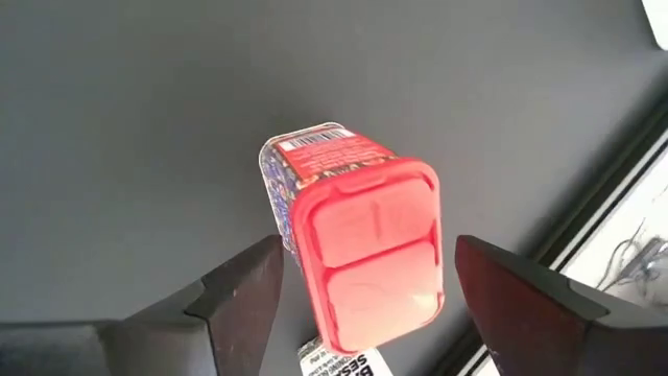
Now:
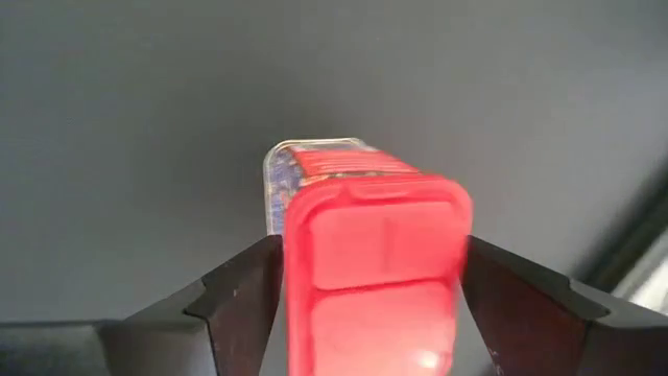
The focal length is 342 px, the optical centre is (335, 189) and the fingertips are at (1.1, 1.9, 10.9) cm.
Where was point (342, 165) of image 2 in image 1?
[327, 161]
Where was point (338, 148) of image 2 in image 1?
[320, 140]
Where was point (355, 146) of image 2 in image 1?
[334, 134]
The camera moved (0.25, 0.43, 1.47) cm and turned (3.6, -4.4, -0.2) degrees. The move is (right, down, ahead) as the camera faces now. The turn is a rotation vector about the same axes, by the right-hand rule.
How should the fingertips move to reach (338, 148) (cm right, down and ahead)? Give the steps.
Same point in image 1: (320, 140)
Lens distortion: small
With the camera's turn undone = (320, 140) rotated by (-3.6, 4.4, 0.2) degrees = (346, 162)
Shift in y = 162 − 148 = 14 px
Pixels from centre = 162 − 189 = -27 px
Depth = (focal length × move down − pixels from centre × move ahead) ÷ shift = (342 × 0.43 − (-27) × 1.47) ÷ 14 = (147.06 − (-39.69)) ÷ 14 = 186.75 ÷ 14 = 13.3 cm
Right of the camera = (x − centre x) × depth ÷ focal length = (338 − 335) × 13.3 ÷ 342 = 0.1 cm
Down from the camera = (y − centre y) × depth ÷ focal length = (148 − 189) × 13.3 ÷ 342 = -1.6 cm
From the fingertips = (right, down, depth) − fingertips = (0.1, -1.6, 13.3) − (1.1, 1.9, 10.9) = (-1.0, -3.5, 2.4) cm
Between the fingers? no
